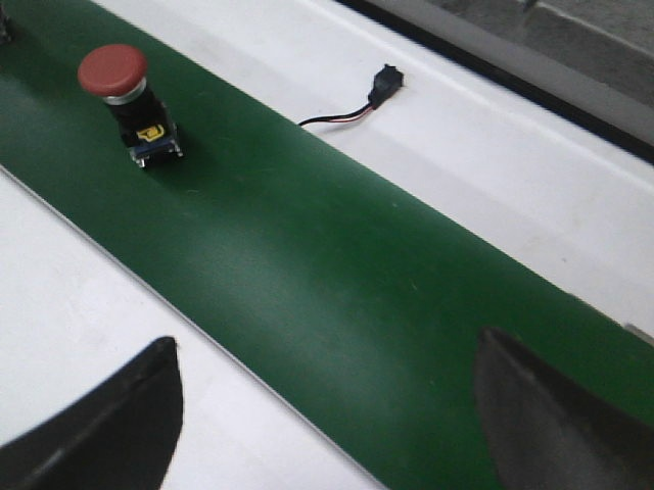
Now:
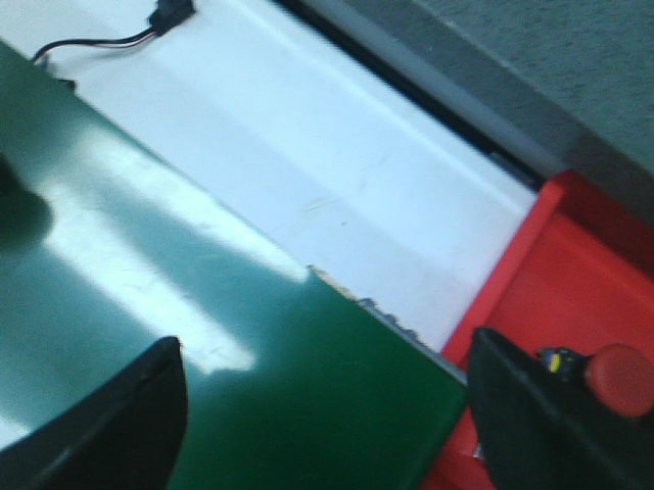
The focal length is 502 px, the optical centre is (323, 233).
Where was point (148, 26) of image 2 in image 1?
[367, 102]
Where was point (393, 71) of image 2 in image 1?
[589, 117]
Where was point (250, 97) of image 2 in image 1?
[459, 151]
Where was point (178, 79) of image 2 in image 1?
[395, 142]
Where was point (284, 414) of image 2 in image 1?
hidden
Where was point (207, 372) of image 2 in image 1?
hidden
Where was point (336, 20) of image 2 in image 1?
[529, 78]
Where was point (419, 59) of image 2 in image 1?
[622, 103]
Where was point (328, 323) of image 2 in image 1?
[596, 343]
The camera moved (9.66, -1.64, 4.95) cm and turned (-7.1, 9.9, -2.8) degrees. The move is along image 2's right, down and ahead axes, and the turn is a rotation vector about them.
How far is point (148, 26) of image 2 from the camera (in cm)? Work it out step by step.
In image 1: (367, 102)
Lens distortion: small
Corrected for the turn = (367, 102) rotated by (7.1, -9.9, 2.8) degrees = (288, 33)
Shift in x = 288 - 148 = 140 px
Pixels from centre = 288 - 323 = -35 px
Depth = (focal length · move right - pixels from centre · move ahead) / shift = (502 · 9.66 - (-35) · 4.95) / 140 = (4849.32 - (-173.25)) / 140 = 5022.57 / 140 = 35.9 cm
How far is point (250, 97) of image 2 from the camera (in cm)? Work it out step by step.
In image 1: (459, 151)
Lens distortion: small
Corrected for the turn = (459, 151) rotated by (7.1, -9.9, 2.8) degrees = (377, 94)
Shift in x = 377 - 250 = 127 px
Pixels from centre = 377 - 323 = 54 px
Depth = (focal length · move right - pixels from centre · move ahead) / shift = (502 · 9.66 - 54 · 4.95) / 127 = (4849.32 - 267.3) / 127 = 4582.02 / 127 = 36.1 cm
